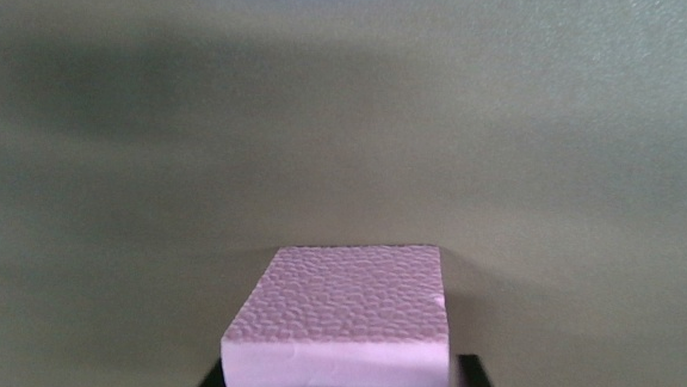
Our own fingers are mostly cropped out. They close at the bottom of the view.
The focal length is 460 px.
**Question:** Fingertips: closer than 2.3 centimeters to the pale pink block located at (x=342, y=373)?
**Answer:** no

